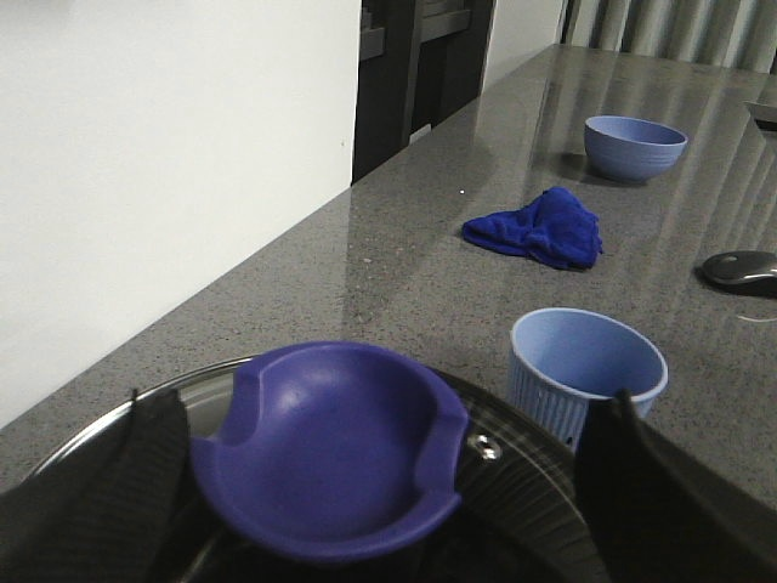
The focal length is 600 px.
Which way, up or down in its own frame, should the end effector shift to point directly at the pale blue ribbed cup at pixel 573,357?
You'd move down.
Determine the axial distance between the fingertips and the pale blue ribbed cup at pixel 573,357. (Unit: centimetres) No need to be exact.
Still 22 cm.
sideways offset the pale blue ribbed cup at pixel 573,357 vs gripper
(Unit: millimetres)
Around 115 mm to the right.
